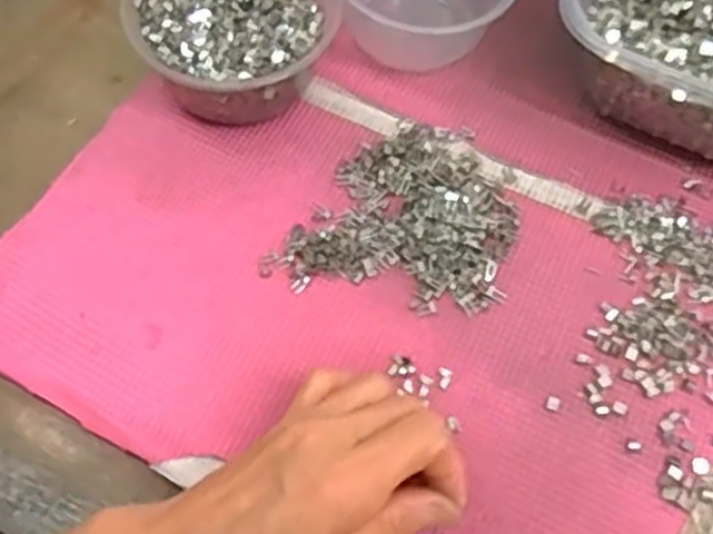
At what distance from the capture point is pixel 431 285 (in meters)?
0.43

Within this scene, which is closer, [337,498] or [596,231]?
[337,498]

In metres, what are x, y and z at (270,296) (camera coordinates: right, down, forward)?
(-0.044, 0.015, 0.432)

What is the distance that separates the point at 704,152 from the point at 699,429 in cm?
15.5

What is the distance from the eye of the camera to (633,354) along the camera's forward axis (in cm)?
42.1

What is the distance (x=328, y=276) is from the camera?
43.6cm

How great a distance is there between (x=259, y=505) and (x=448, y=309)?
0.16 meters

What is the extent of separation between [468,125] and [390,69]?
6.1 centimetres

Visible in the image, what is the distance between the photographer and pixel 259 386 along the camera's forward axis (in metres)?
0.41

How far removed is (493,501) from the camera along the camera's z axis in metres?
0.39

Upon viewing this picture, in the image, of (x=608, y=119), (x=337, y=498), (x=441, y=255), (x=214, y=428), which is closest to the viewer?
(x=337, y=498)

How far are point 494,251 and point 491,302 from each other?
0.095ft

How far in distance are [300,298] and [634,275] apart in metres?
0.17

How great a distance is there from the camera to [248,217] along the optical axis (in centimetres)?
45.2

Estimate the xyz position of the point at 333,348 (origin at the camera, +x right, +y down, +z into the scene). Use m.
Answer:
(-0.012, 0.040, 0.421)

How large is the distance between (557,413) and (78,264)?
25.1cm

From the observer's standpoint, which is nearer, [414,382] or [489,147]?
[414,382]

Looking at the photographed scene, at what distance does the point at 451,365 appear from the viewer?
1.369 ft

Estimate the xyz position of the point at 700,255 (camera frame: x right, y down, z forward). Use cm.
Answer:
(18.1, -0.6, 44.9)

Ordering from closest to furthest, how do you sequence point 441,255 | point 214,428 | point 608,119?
point 214,428
point 441,255
point 608,119

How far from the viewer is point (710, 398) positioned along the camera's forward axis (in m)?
0.41

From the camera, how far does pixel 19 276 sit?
431 millimetres
